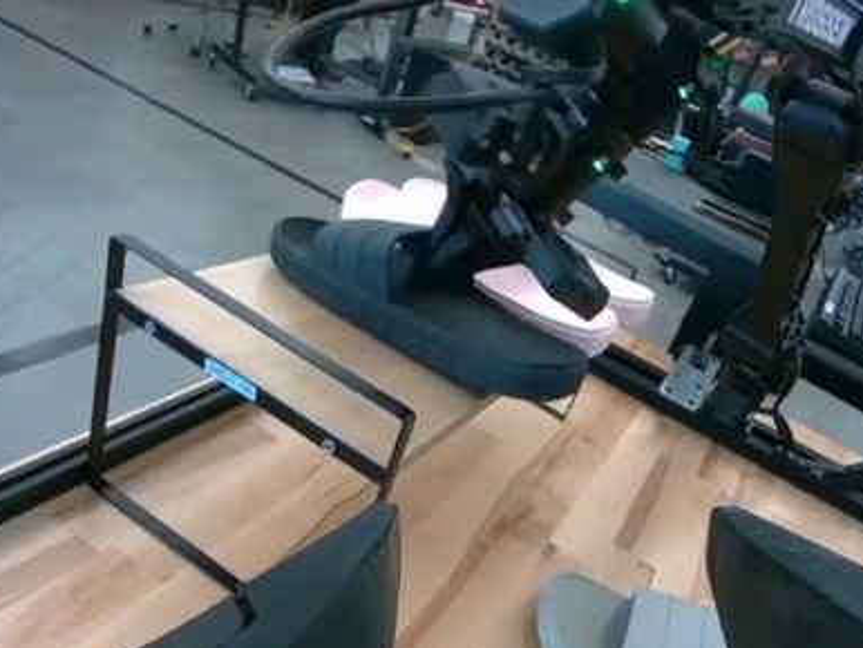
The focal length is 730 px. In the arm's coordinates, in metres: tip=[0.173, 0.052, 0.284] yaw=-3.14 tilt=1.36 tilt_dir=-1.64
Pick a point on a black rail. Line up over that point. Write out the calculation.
Black rail: at (289, 416)
Spot straight below the gripper: below the picture
Error right in the picture ~ -0.065 m
Error up in the picture ~ 0.220 m
Picture right, in the arm's axes = (cos(yaw), sin(yaw)) = (cos(-3.14), sin(-3.14)) = (-1.000, -0.002)
Picture up, in the arm's axes = (-sin(yaw), cos(yaw)) = (0.002, -1.000)
Move = error right * picture right + error up * picture up = -0.065 * (-1.000, -0.002) + 0.220 * (0.002, -1.000) = (0.065, -0.220) m
Goal = tip + move = (0.173, 0.052) + (0.065, -0.220) = (0.238, -0.168) m
Distance to move = sqrt(0.065**2 + (-0.220)**2) = 0.229 m
Lined up before the move (within 0.02 m)? 0.229 >= 0.02, so no
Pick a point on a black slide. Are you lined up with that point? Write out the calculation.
Black slide: at (408, 302)
Spot straight below the gripper: below the picture
Error right in the picture ~ -0.022 m
Error up in the picture ~ 0.320 m
Picture right, in the arm's axes = (cos(yaw), sin(yaw)) = (cos(-3.14), sin(-3.14)) = (-1.000, -0.002)
Picture up, in the arm's axes = (-sin(yaw), cos(yaw)) = (0.002, -1.000)
Move = error right * picture right + error up * picture up = -0.022 * (-1.000, -0.002) + 0.320 * (0.002, -1.000) = (0.023, -0.320) m
Goal = tip + move = (0.173, 0.052) + (0.023, -0.320) = (0.196, -0.268) m
Distance to move = sqrt(0.023**2 + (-0.320)**2) = 0.321 m
Lined up (within 0.02 m)? 0.321 >= 0.02, so no
